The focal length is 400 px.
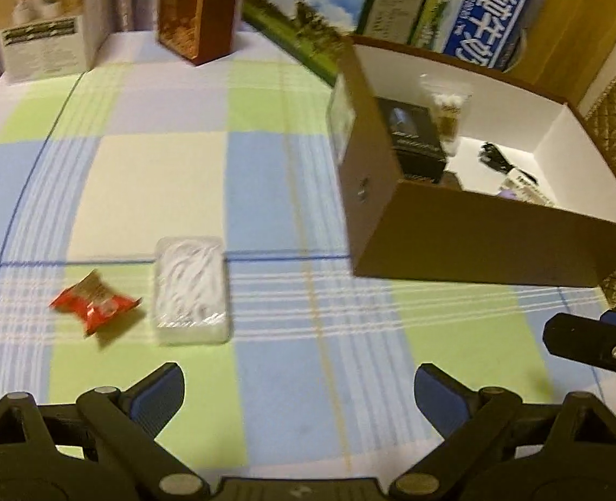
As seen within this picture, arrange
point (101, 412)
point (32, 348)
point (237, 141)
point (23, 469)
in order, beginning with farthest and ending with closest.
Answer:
1. point (237, 141)
2. point (32, 348)
3. point (101, 412)
4. point (23, 469)

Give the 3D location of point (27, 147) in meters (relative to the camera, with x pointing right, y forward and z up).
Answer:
(-0.322, 0.374, 0.123)

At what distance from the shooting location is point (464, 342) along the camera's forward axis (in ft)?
1.125

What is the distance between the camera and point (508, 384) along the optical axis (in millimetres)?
323

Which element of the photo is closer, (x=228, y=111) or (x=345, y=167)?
(x=345, y=167)

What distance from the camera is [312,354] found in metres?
0.310

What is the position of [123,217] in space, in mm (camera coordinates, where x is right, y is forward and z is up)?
(-171, 349, 33)

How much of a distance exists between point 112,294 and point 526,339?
380mm

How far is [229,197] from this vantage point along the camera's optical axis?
15.25 inches

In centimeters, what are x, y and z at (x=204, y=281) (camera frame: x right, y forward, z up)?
(-8.0, 30.5, -2.4)

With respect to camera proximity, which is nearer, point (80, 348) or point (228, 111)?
point (80, 348)

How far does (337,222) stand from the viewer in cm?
39.6

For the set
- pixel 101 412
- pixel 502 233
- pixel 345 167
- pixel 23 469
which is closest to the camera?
pixel 23 469

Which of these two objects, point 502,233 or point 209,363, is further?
point 502,233

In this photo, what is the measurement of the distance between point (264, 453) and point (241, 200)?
0.234m

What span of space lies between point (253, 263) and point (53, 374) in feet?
0.635

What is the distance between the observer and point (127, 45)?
0.531 meters

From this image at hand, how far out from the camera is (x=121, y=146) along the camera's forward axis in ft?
1.316

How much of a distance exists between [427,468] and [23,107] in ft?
1.882

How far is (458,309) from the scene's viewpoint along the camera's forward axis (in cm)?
36.4

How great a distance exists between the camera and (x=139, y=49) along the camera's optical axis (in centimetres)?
52.6

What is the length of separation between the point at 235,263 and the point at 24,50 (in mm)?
437

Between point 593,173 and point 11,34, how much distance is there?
794 mm
